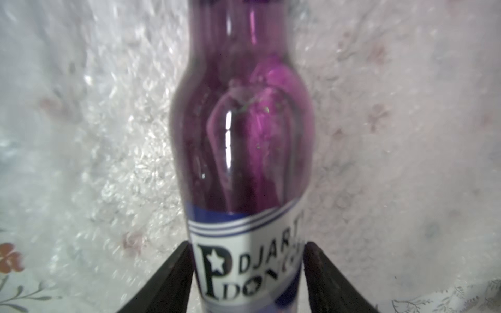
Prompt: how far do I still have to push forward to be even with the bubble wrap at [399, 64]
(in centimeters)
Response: 5.5

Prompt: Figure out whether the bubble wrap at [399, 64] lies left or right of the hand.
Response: right

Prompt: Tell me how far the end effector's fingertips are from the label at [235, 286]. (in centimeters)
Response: 3.0

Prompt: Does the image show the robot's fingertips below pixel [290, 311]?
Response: no

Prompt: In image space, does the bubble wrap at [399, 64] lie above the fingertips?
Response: yes

